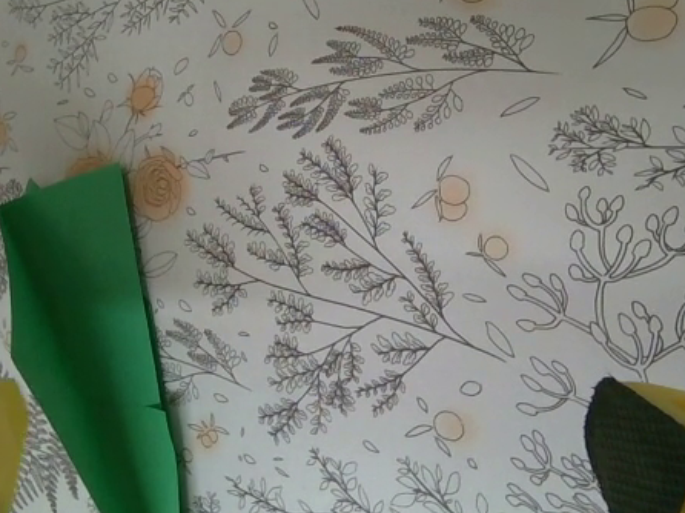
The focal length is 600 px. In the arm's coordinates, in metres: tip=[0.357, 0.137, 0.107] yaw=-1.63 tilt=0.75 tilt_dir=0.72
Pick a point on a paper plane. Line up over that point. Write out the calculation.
Paper plane: pixel (83, 324)
Going straight down, the gripper lands at: (478, 323)
Offset right in the image ≈ -0.168 m
Offset up in the image ≈ -0.012 m
Image right, in the arm's axes = (cos(yaw), sin(yaw)) = (cos(-1.63), sin(-1.63)) = (-0.059, -0.998)
Image up, in the arm's axes = (-sin(yaw), cos(yaw)) = (0.998, -0.059)
Move = offset right × image right + offset up × image up = -0.168 × (-0.059, -0.998) + (-0.012) × (0.998, -0.059) = (-0.002, 0.168) m
New position = tip + move = (0.357, 0.137) + (-0.002, 0.168) = (0.355, 0.305) m
Length of the move = √((-0.002)² + 0.168²) = 0.168 m
Already lined up (within 0.02 m)? 0.168 ≥ 0.02, so no
